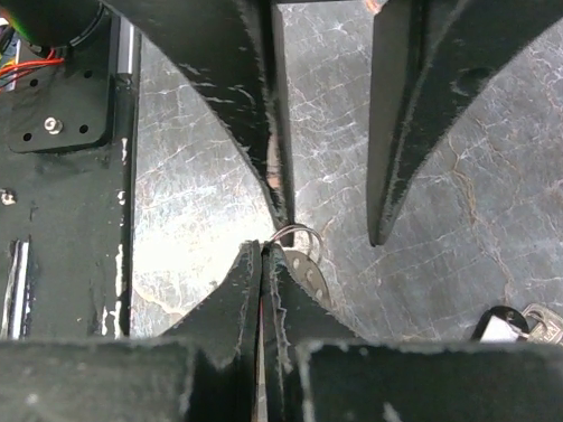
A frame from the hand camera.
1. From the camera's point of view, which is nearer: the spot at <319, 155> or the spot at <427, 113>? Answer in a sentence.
Comparing the spot at <319, 155> and the spot at <427, 113>, the smaller distance from the camera belongs to the spot at <427, 113>.
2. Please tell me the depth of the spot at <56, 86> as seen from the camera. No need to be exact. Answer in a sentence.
The distance from the camera to the spot at <56, 86> is 31 centimeters.
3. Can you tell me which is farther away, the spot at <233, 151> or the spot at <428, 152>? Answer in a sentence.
Seen from the camera, of the spot at <233, 151> and the spot at <428, 152> the further one is the spot at <233, 151>.
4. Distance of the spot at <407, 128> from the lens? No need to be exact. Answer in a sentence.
The distance between the lens and the spot at <407, 128> is 11 centimeters.
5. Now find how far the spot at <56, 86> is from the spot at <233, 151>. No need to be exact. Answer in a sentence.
A straight line from the spot at <233, 151> to the spot at <56, 86> would be 13 centimeters long.
